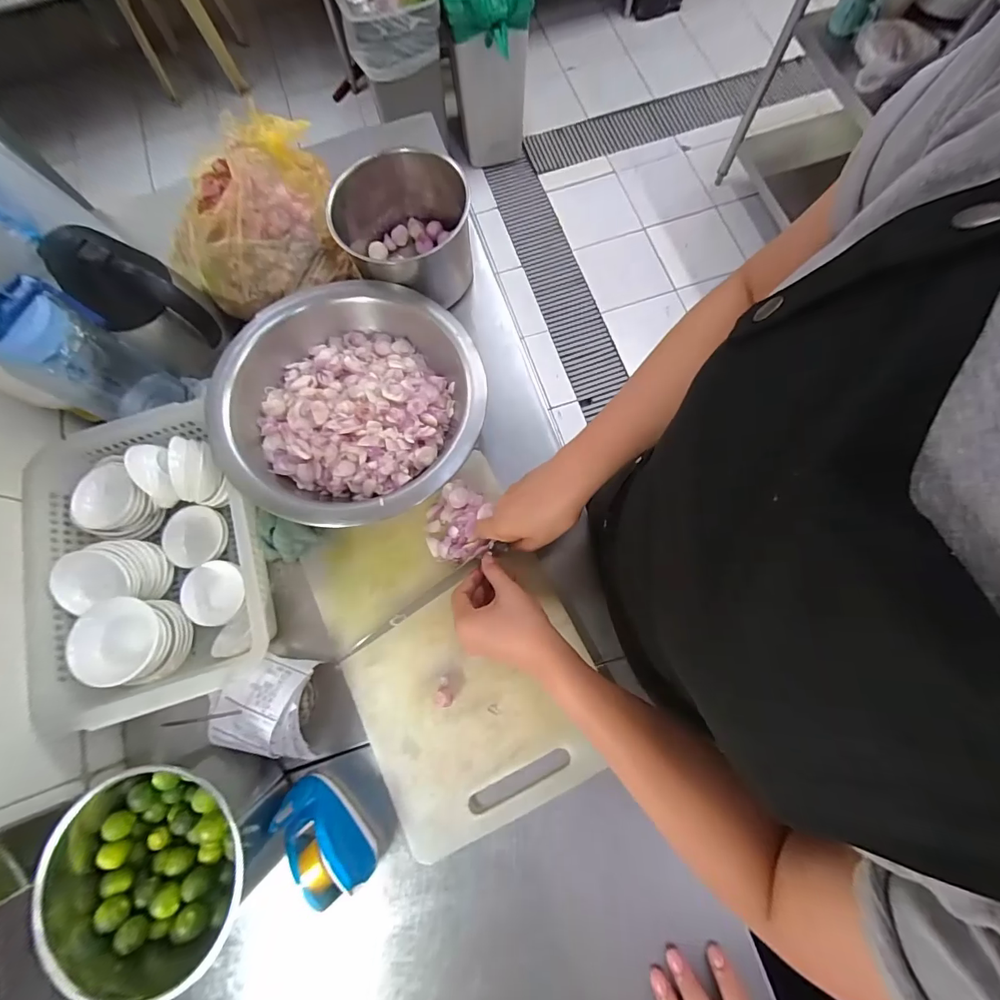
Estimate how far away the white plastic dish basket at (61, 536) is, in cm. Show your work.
Edges: (146, 411), (146, 716)
Actual span ≈ 34.6 cm
Span in the image = 716 - 411 = 305 px
Focal length ≈ 430 px
Distance from the camera = focal length * actual span / span in the image = 430 * 34.6 / 305 = 48.8 cm
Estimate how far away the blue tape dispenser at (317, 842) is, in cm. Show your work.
Edges: (289, 789), (354, 890)
Actual span ≈ 12.1 cm
Span in the image = sqrt((354 - 289)^2 + (890 - 789)^2) = 120 px
Distance from the camera = focal length * actual span / span in the image = 430 * 12.1 / 120 = 43.4 cm
